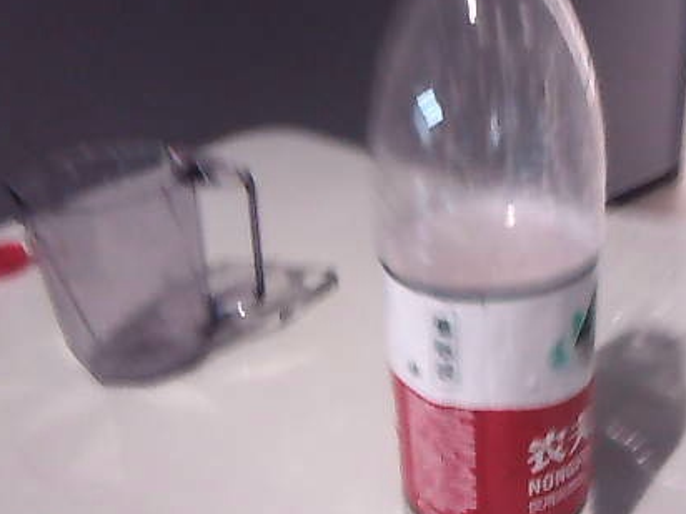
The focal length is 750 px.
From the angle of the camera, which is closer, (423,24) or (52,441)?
(423,24)

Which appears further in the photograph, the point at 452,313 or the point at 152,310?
the point at 152,310

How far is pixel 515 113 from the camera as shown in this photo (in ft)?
0.573

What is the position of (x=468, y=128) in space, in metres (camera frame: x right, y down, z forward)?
(0.030, -0.030, 0.177)

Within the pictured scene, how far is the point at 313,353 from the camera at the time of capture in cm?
39.8

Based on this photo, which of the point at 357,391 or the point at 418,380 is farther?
the point at 357,391

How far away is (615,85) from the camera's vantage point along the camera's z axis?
2211 mm

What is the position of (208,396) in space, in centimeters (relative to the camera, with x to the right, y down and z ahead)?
(-6.4, 6.8, 37.5)

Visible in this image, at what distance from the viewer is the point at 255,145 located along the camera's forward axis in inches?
28.06

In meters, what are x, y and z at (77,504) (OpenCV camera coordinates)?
(-0.107, 0.101, 0.320)

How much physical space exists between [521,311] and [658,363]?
203mm

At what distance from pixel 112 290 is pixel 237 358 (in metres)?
0.075

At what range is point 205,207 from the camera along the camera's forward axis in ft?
1.940

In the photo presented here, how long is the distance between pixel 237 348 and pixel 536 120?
0.880 ft

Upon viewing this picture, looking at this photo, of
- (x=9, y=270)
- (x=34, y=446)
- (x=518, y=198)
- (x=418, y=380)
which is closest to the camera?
(x=518, y=198)

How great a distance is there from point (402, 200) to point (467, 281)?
27 mm

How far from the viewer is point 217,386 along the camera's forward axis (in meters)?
0.381

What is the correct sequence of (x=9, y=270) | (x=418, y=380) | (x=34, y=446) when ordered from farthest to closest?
1. (x=9, y=270)
2. (x=34, y=446)
3. (x=418, y=380)

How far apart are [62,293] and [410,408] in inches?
8.29

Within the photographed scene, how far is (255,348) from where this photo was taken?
40.9cm

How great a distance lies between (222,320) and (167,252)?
0.209 ft

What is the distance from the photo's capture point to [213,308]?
40.9 cm

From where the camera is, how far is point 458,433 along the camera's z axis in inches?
8.30
